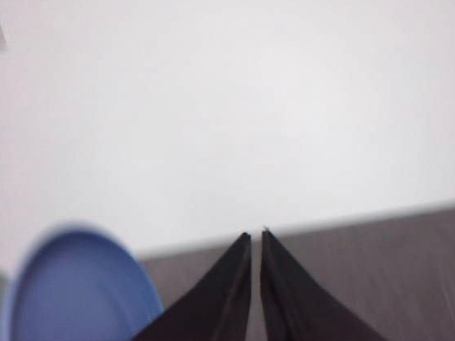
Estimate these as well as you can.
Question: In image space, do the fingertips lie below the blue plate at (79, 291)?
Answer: No.

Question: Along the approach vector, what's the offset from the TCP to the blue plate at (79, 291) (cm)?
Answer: Close to 17.2 cm.

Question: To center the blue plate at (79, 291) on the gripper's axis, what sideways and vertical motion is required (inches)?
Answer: The gripper should go 6.5 in to the left and 6.7 in down.

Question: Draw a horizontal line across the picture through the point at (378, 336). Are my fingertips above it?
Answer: Yes.

